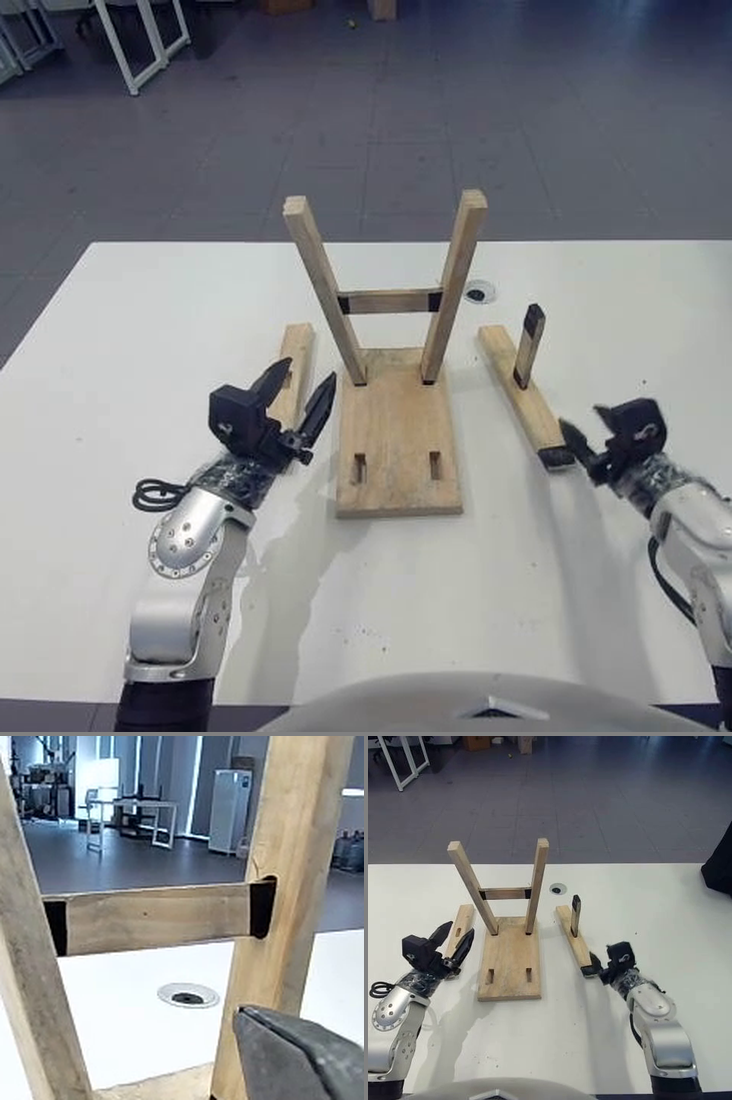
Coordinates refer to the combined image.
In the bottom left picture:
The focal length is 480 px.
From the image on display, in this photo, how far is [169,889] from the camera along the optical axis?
206 mm

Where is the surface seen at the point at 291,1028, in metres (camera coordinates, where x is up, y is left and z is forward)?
(-0.019, -0.018, 0.083)

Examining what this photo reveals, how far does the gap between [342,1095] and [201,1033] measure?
1.067 feet

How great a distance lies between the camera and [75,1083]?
0.17 m

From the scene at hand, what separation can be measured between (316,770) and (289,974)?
8.9 cm

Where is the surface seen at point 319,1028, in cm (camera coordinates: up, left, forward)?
(-1.9, -2.3, 8.3)

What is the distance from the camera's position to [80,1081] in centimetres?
17.4

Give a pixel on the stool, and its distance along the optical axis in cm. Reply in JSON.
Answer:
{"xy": [151, 919], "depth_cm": 20.2}

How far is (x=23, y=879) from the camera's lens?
0.16m

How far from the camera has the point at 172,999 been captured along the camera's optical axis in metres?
0.44

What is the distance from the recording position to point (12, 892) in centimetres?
15.9

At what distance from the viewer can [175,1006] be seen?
1.403 ft

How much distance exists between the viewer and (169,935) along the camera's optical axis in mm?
207
